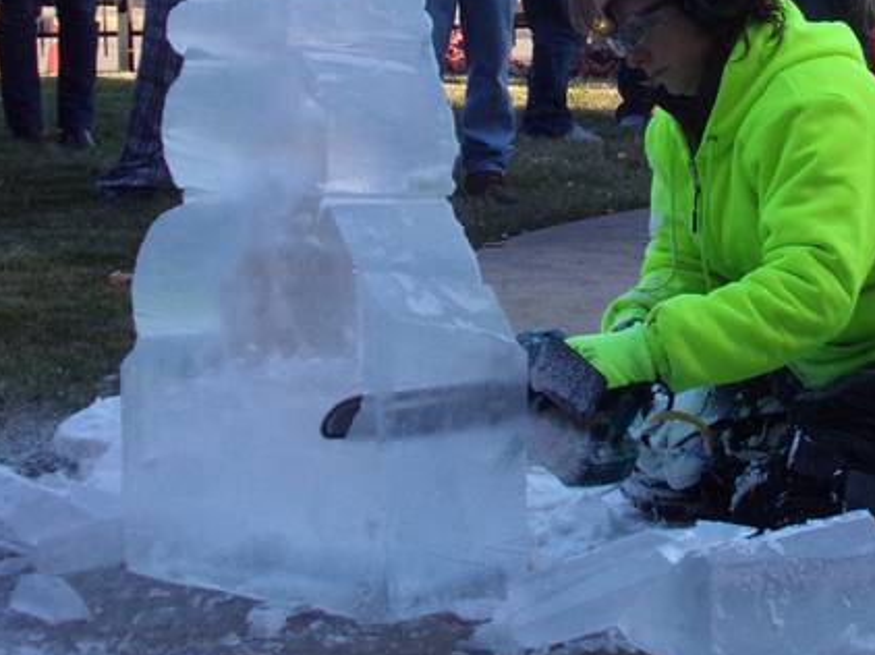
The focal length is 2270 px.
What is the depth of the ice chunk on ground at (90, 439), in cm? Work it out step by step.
Endpoints: (110, 396), (110, 492)
Actual size ≈ 19.1 cm
Apparent size = 492 - 396 = 96 px
Depth = focal length * actual size / apparent size = 2270 * 19.1 / 96 = 451.6 cm
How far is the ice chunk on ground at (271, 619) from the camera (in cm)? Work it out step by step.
Endpoints: (246, 614), (296, 614)
Actual size ≈ 7.9 cm
Apparent size = 296 - 246 = 50 px
Depth = focal length * actual size / apparent size = 2270 * 7.9 / 50 = 358.7 cm
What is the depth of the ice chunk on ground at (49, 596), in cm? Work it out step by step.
Endpoints: (13, 588), (89, 614)
Actual size ≈ 12.9 cm
Apparent size = sqrt((89 - 13)^2 + (614 - 588)^2) = 80 px
Depth = focal length * actual size / apparent size = 2270 * 12.9 / 80 = 366.0 cm
